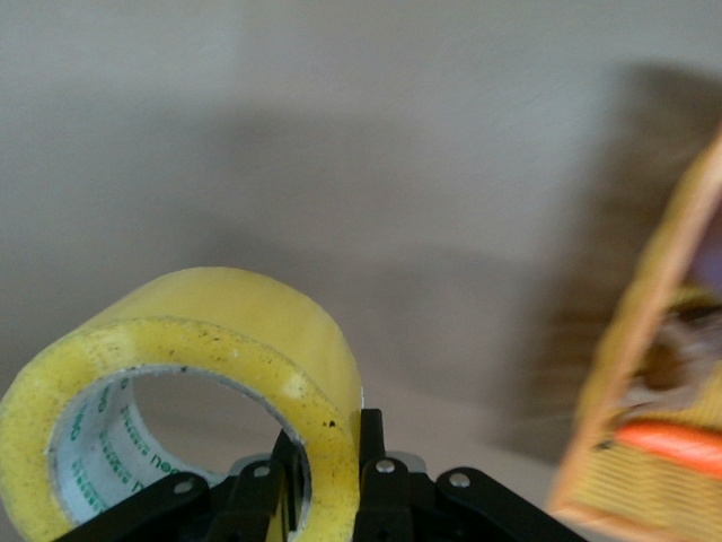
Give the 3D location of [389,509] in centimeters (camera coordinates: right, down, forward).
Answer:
(0.6, 5.1, 9.3)

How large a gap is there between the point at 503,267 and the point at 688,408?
5.88 inches

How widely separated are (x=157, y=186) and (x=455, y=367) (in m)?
0.25

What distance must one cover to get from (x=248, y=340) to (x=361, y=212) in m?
0.19

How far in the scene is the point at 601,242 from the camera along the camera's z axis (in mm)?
277

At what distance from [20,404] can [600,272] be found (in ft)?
0.98

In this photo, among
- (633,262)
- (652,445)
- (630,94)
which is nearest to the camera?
(630,94)

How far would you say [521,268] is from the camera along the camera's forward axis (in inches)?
11.43

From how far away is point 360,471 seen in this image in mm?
126

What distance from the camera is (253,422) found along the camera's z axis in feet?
1.16

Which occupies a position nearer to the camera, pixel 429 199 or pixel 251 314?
pixel 251 314

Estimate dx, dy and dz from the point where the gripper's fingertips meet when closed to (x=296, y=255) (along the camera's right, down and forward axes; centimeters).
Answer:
(-3.7, -7.2, 14.4)

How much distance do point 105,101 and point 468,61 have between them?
0.24 metres

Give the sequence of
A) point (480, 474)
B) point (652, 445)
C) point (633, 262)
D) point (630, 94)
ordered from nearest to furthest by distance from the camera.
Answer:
point (480, 474) < point (630, 94) < point (633, 262) < point (652, 445)

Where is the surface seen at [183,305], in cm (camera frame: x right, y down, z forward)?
(-4.9, 0.9, 11.8)

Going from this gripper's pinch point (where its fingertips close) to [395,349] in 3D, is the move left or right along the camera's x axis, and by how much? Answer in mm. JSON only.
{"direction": "right", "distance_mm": 34}

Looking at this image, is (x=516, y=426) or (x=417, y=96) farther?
(x=516, y=426)

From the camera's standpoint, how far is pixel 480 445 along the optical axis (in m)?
0.34

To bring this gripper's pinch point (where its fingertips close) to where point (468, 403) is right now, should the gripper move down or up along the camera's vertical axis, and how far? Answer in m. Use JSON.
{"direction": "down", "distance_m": 0.038}

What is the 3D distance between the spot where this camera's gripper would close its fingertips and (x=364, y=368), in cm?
16.5

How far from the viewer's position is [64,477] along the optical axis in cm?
12.9

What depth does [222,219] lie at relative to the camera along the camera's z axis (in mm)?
305

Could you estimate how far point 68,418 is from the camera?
12.1 cm

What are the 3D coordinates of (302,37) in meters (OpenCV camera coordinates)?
(-0.037, -0.143, 0.264)

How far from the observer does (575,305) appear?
29.2 centimetres

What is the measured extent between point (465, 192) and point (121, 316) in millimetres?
221
